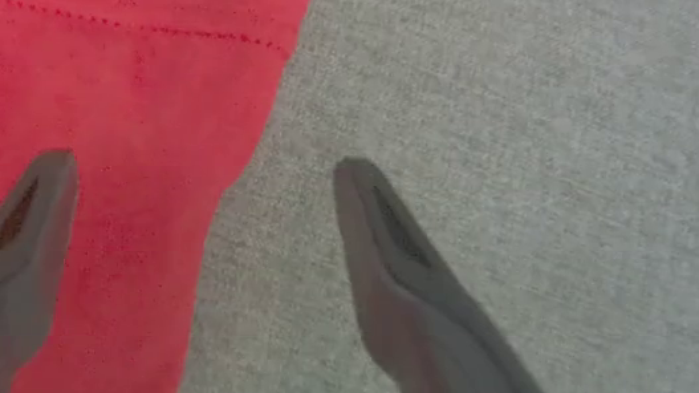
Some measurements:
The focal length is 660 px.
**Question:** Depth reading at pixel (x=670, y=230) (mm)? Roughly is fine. Format: JSON
**Answer:** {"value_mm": 168}

**Question:** Please tell me whether pixel (x=214, y=311) or pixel (x=498, y=365) is farther from the camera. Format: JSON
**Answer:** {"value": "pixel (x=214, y=311)"}

**Question:** What margin of depth does pixel (x=503, y=203) have over pixel (x=208, y=371) (mm)? Roughly is fine. Format: JSON
**Answer:** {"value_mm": 22}

**Question:** Could you estimate how far pixel (x=475, y=248) is from the camera (mm)? Roughly is fine. Format: JSON
**Answer:** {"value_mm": 152}

**Question:** Please report the distance between the lens and pixel (x=257, y=324). Use mm. Roughly is fine. Format: JSON
**Answer:** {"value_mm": 136}

